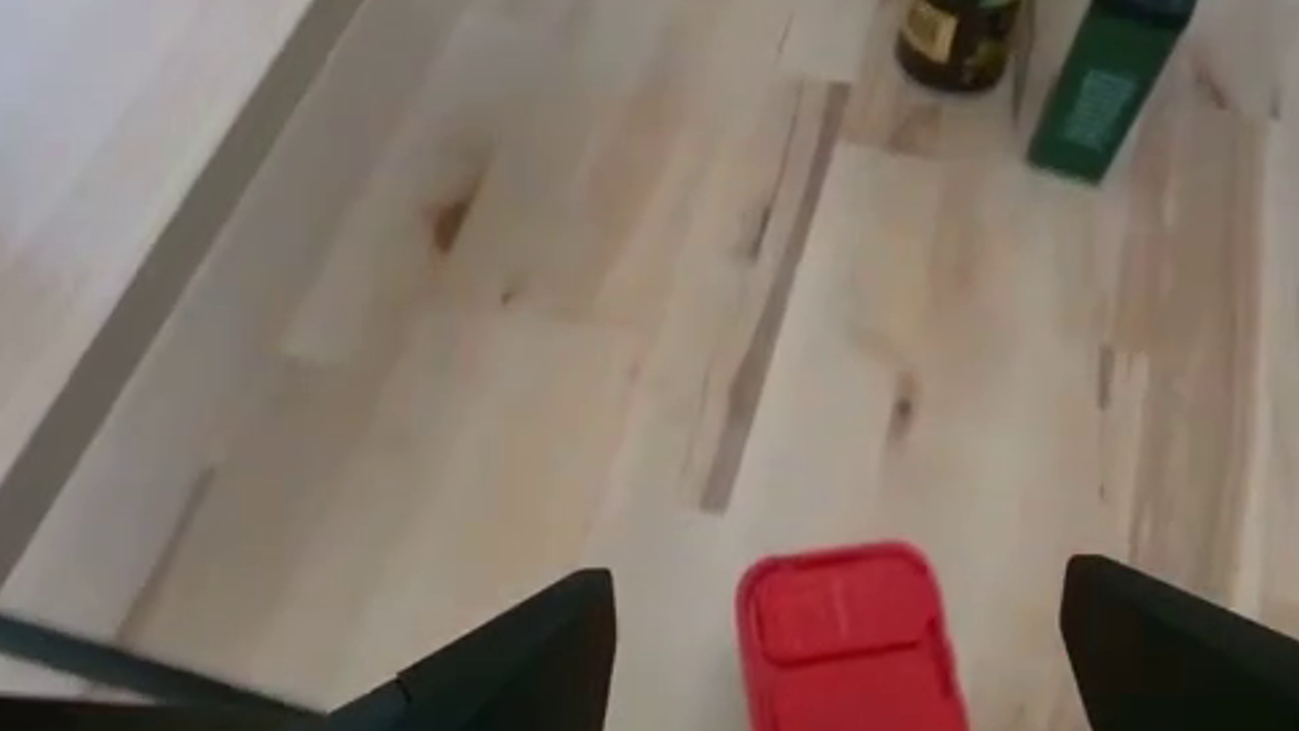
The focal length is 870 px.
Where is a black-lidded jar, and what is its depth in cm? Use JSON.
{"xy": [965, 68], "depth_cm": 34.8}
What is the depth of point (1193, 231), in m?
0.34
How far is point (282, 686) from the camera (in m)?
0.27
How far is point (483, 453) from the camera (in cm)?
30.1
